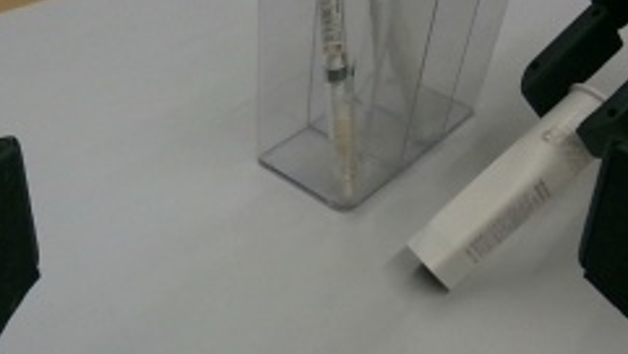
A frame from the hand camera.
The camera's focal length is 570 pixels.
how far pixel (332, 105) from the tube at (501, 193)
A) 75 millimetres
B) 21 millimetres
C) 40 millimetres
D) 11 millimetres
A) 75 millimetres
hey which is further back, the white pen at (329, 14) or pixel (585, 173)
A) the white pen at (329, 14)
B) pixel (585, 173)
B) pixel (585, 173)
the depth at the tube at (501, 193)?
A) 124 millimetres
B) 226 millimetres
B) 226 millimetres
Please tell me the depth of the holder at (386, 53) as seen from the camera.
A) 217 millimetres
B) 309 millimetres
A) 217 millimetres
Which one is less deep in the scene, pixel (519, 105) or pixel (598, 9)?
A) pixel (598, 9)
B) pixel (519, 105)
A) pixel (598, 9)
Quick one: depth of pixel (332, 105)?
A) 382 millimetres
B) 232 millimetres
B) 232 millimetres
What's the camera depth reading for pixel (368, 40)?
A) 360 millimetres
B) 207 millimetres
B) 207 millimetres
